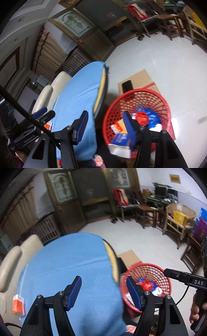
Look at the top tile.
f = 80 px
1. camera to the red basket @ (167,107) distance pls
(Unit: cm) Leave out the unit.
17.5
2. camera to the spot at pixel (60,100) distance pls
(Unit: cm) Leave out the unit.
76.9
3. camera to the spot at pixel (124,64) distance pls
(Unit: cm) Leave out the unit.
146.3
